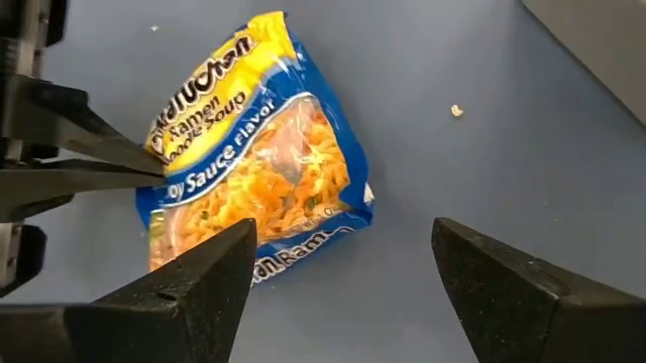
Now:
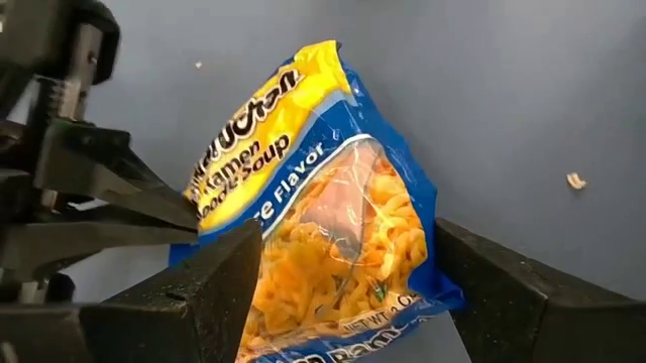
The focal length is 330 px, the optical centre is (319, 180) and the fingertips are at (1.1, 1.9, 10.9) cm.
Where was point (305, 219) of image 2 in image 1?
[260, 157]
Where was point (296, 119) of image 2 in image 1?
[250, 79]
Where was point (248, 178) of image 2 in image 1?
[212, 128]
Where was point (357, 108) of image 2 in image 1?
[301, 71]
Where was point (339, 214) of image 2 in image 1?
[286, 153]
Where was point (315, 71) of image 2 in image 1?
[266, 39]
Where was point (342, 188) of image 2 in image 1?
[288, 133]
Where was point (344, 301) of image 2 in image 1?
[287, 213]
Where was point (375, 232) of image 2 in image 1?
[311, 164]
